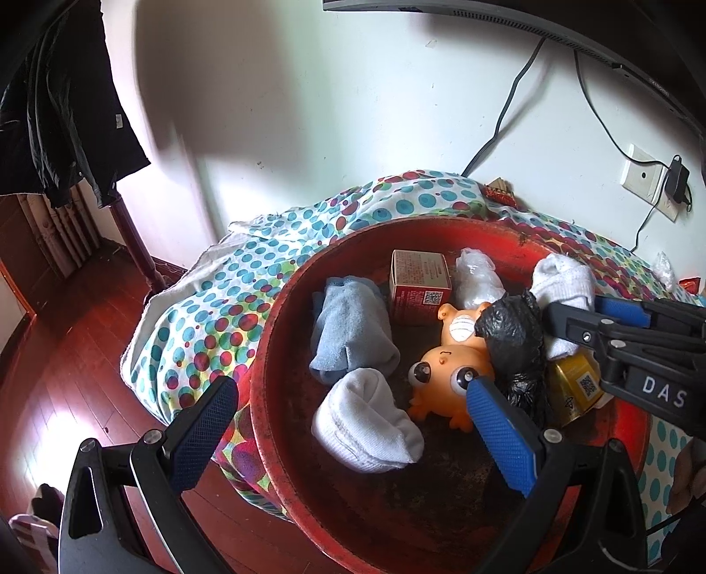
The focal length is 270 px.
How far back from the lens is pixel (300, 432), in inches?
I'd say 6.2 inches.
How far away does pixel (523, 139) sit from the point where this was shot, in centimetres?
Around 31.7 centimetres.
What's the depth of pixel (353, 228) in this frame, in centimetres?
Estimated at 32.5 centimetres.
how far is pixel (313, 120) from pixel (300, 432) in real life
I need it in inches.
About 20.3 inches, straight-line.
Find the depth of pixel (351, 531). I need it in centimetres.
11.2 centimetres or so.
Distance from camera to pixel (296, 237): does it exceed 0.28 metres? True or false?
True.
